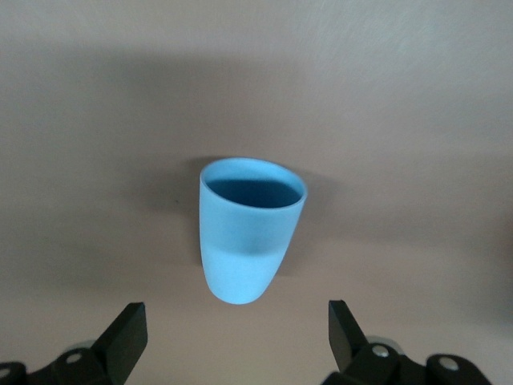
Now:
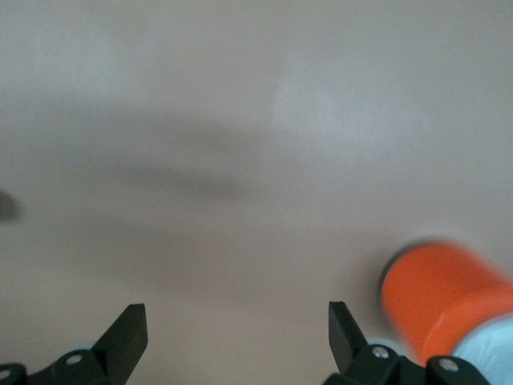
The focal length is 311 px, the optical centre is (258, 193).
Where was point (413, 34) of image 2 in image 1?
out of view
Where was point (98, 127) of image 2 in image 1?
out of view
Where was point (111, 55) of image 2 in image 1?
out of view
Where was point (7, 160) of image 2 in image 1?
out of view
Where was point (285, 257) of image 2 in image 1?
[365, 221]
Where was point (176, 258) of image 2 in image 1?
[153, 241]
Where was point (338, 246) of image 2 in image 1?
[476, 192]
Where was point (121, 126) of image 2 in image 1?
out of view
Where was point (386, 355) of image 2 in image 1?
on the gripper
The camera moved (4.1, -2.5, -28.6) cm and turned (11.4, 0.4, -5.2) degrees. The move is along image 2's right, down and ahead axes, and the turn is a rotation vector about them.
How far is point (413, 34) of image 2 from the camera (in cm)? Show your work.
Match in image 1: out of view, so can't triangulate
Depth by eye ≈ 45.3 cm
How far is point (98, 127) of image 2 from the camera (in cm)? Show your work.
Match in image 1: out of view, so can't triangulate
Depth by eye ≈ 52.1 cm
